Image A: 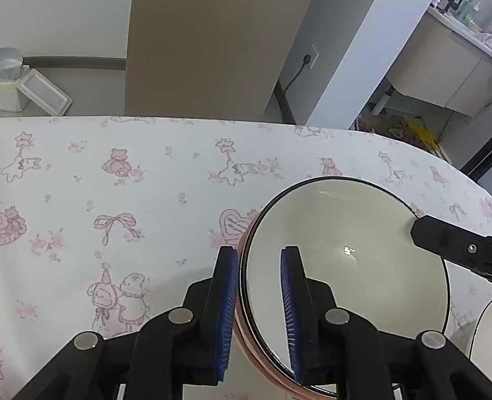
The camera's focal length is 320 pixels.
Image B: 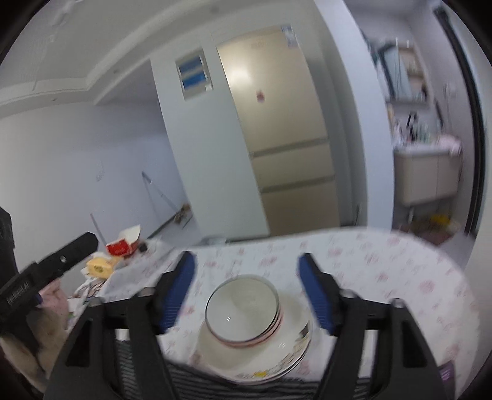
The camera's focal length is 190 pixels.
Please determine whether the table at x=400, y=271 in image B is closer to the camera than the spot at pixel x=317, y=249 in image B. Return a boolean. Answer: True
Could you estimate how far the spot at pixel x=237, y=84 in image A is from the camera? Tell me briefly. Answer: Somewhere near 101.3 cm.
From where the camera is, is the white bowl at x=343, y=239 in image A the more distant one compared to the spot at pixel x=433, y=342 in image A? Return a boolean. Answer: True
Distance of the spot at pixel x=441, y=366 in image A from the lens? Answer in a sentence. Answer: I'd estimate 5.7 cm.
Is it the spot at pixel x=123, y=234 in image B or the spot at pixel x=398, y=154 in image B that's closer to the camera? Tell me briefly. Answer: Looks like the spot at pixel x=123, y=234 in image B.
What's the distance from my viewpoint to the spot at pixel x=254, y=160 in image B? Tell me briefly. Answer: 119.3 cm.
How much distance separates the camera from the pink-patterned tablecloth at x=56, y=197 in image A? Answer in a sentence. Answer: The pink-patterned tablecloth at x=56, y=197 in image A sits about 21.1 cm away.
